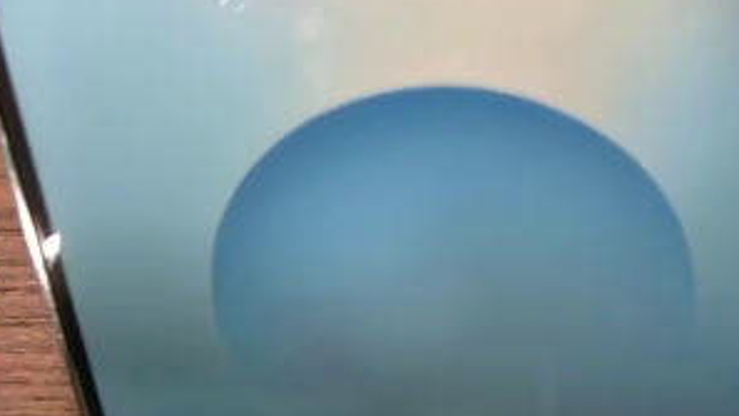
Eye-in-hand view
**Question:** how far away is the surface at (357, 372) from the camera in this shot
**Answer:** The estimated depth of the surface at (357, 372) from the camera is 3.1 inches.

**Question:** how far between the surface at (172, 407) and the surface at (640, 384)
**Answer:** The segment joining the surface at (172, 407) and the surface at (640, 384) has a length of 1.9 inches.

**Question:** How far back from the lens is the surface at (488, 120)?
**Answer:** The camera sees the surface at (488, 120) at a depth of 2.5 inches.

